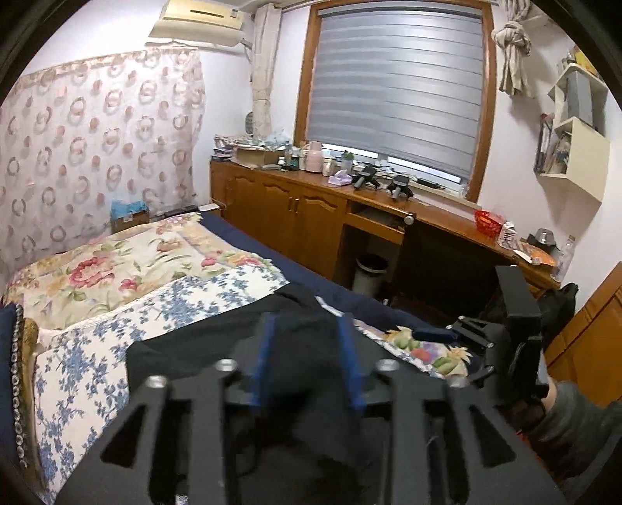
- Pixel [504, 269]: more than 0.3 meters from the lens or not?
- No
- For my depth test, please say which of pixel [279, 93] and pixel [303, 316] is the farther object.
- Pixel [279, 93]
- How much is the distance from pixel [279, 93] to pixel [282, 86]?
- 0.08 meters
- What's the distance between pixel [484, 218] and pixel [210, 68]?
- 2.45 meters
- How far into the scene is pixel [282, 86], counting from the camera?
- 1.72 meters
